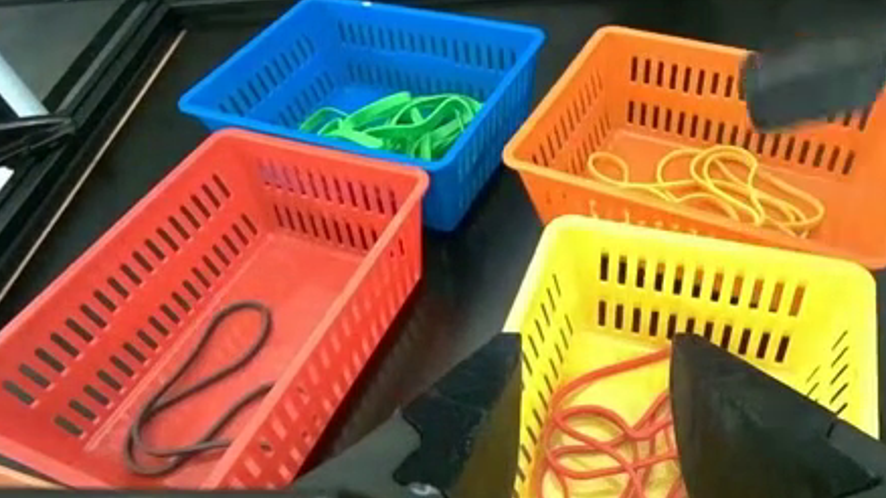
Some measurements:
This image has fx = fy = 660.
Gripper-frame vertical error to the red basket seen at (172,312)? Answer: Down: 7.0cm.
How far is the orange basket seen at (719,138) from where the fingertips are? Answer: 25.6cm.
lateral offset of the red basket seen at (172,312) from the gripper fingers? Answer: Left: 17.3cm.
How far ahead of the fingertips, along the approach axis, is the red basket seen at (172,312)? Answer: 16.1cm.
